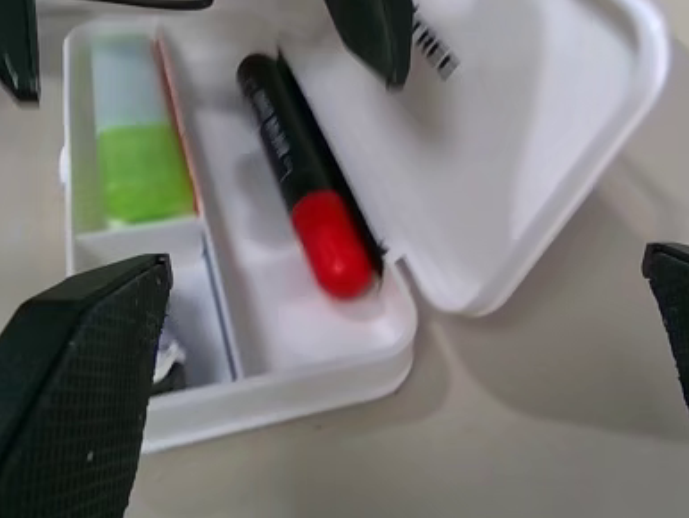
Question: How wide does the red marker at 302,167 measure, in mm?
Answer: 20 millimetres.

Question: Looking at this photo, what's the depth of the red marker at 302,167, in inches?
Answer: 9.3 inches.

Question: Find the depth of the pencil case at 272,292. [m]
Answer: 0.217 metres.

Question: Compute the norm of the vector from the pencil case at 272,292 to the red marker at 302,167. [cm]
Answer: 4.4 centimetres.

